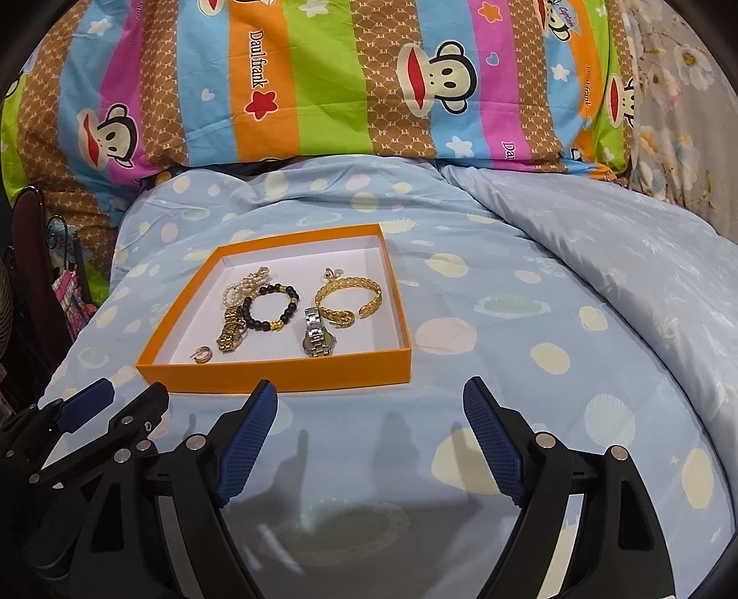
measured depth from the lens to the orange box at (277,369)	16.3 centimetres
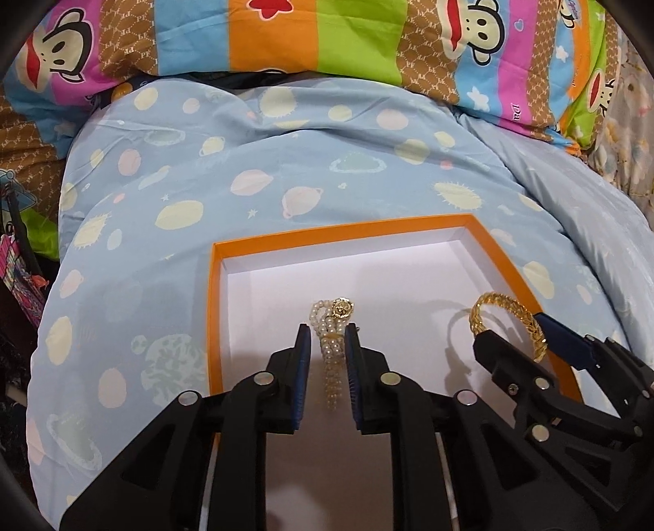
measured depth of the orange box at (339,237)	17.4 centimetres
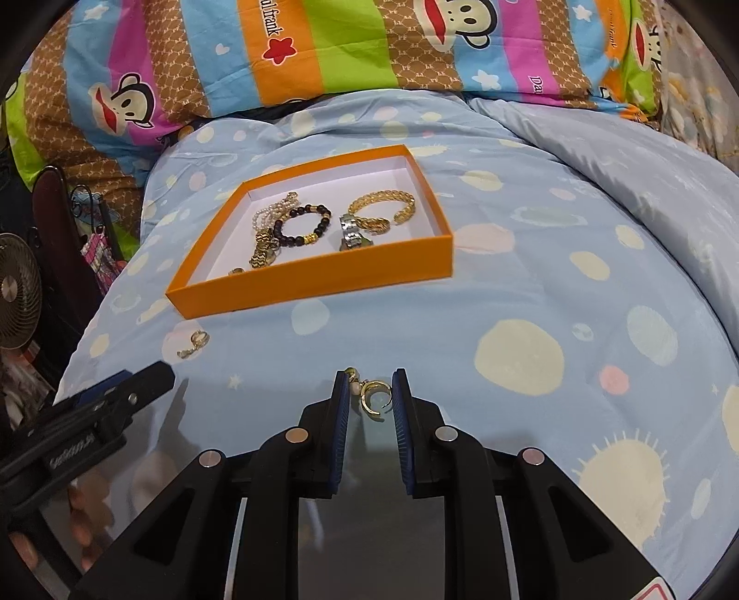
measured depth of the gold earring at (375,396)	13.1 centimetres
